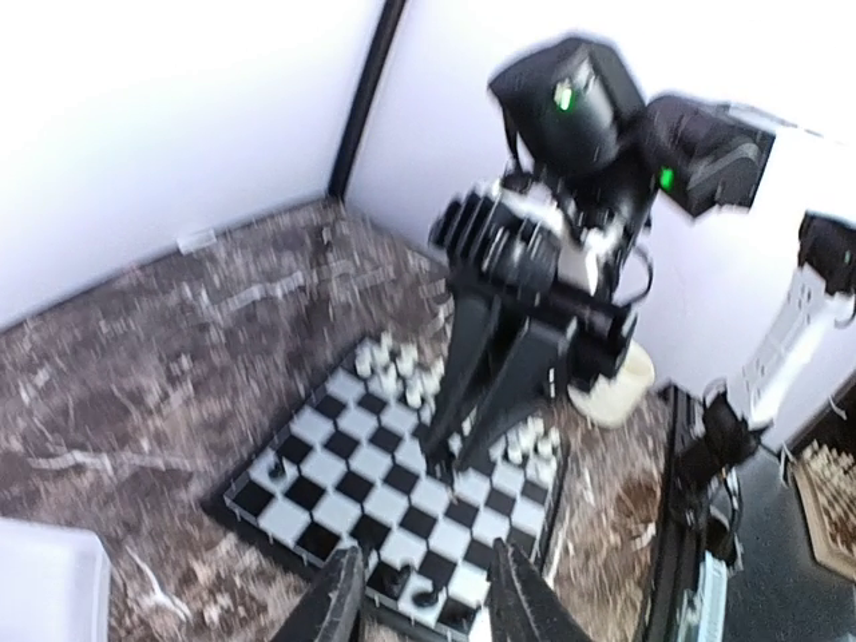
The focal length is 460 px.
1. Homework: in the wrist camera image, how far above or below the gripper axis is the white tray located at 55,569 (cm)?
down by 17.7 centimetres
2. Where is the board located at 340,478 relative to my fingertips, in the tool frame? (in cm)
left by 7.0 centimetres, then down by 19.0 centimetres, then forward by 23.0 centimetres
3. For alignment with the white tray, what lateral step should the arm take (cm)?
left by 27.4 centimetres
